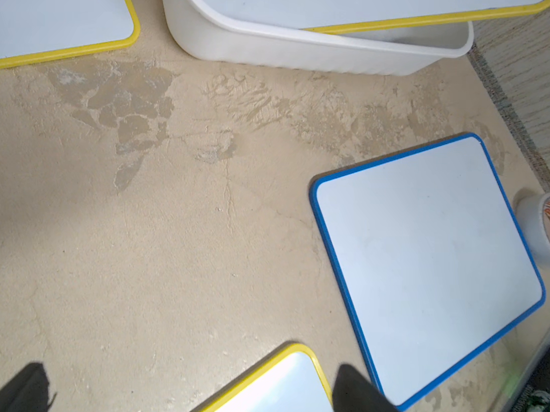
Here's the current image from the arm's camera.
[INFO] pixel [324, 375] depth (millimetres): 310
[INFO] pixel [190, 160] vs pixel [143, 385] nearer camera: pixel [143, 385]
[INFO] pixel [105, 246]–pixel [143, 385] distance (millimetres): 97
[INFO] distance pixel [507, 320] to pixel [394, 51] (millimetres): 312
[INFO] pixel [190, 160] to pixel [82, 122] straight line (millimetres): 92
